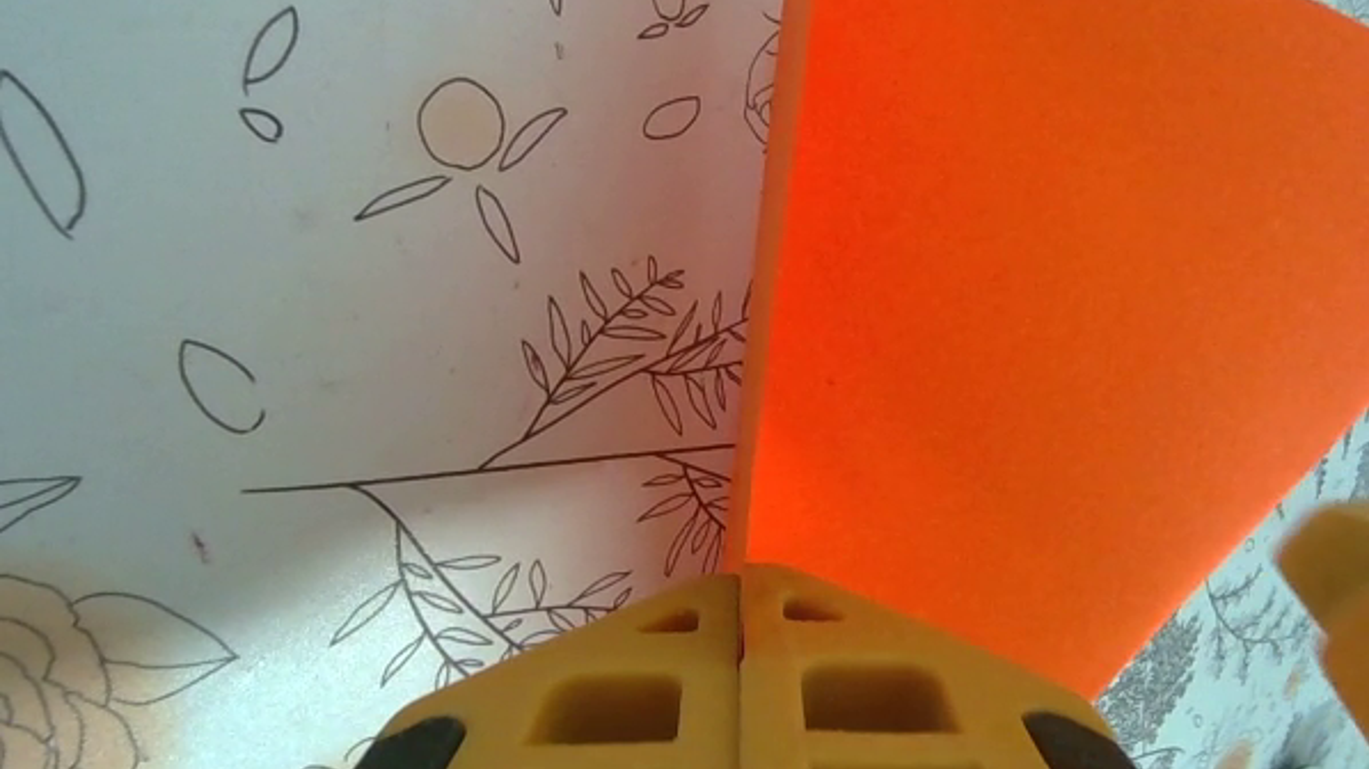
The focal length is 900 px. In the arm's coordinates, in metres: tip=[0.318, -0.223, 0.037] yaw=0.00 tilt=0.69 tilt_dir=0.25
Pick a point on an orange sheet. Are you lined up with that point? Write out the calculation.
Orange sheet: at (1116, 211)
Spot straight below the gripper: (603, 507)
Offset right in the image ≈ 0.056 m
Offset up in the image ≈ 0.035 m
Image right, in the arm's axes = (cos(yaw), sin(yaw)) = (cos(0.00), sin(0.00)) = (1.000, 0.000)
Image up, in the arm's axes = (-sin(yaw), cos(yaw)) = (0.000, 1.000)
Move = offset right × image right + offset up × image up = 0.056 × (1.000, 0.000) + 0.035 × (0.000, 1.000) = (0.056, 0.035) m
New position = tip + move = (0.318, -0.223) + (0.056, 0.035) = (0.374, -0.188) m
Distance to move = √(0.056² + 0.035²) = 0.066 m
Lined up (within 0.02 m)? 0.066 ≥ 0.02, so no
